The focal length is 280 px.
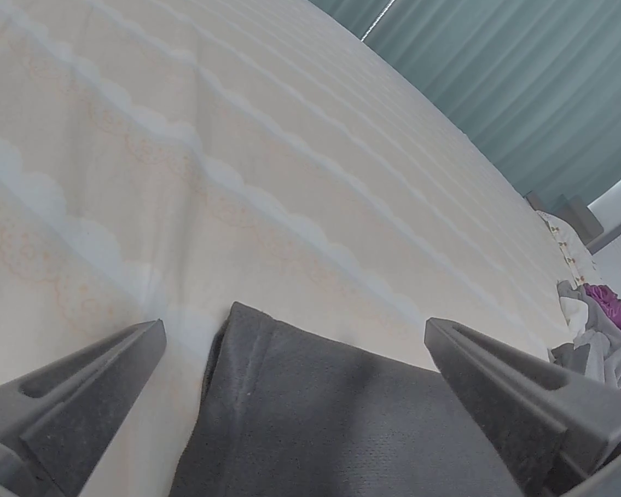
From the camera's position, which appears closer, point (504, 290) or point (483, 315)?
point (483, 315)

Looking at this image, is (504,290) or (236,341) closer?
(236,341)

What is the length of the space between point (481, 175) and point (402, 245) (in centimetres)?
61.2

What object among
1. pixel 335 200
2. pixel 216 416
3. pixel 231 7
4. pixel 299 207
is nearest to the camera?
pixel 216 416

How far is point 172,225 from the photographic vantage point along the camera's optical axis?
0.112 meters

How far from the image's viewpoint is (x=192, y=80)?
0.168 m

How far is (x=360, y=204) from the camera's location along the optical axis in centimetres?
21.3

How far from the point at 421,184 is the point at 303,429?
0.983ft

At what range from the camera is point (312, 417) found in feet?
0.335

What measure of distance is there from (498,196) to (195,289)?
2.569 feet

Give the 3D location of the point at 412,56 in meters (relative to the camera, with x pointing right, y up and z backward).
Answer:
(0.500, 0.883, -1.103)

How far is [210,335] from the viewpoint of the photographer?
0.102 metres

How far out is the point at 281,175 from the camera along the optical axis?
174 mm

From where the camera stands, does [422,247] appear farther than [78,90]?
Yes

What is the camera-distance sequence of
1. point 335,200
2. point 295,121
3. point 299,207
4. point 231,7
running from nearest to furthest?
point 299,207 → point 335,200 → point 295,121 → point 231,7

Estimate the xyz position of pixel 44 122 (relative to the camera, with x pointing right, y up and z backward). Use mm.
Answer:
(-124, 52, -90)

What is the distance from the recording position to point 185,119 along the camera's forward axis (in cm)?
14.5

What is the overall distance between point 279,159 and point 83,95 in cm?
12.5

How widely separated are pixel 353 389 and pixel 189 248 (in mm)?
91

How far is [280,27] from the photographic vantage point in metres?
0.381

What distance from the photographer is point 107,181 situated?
0.102m

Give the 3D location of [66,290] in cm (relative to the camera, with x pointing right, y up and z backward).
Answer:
(-8.0, -1.8, -7.7)

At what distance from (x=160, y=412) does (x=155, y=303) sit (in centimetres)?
3.7
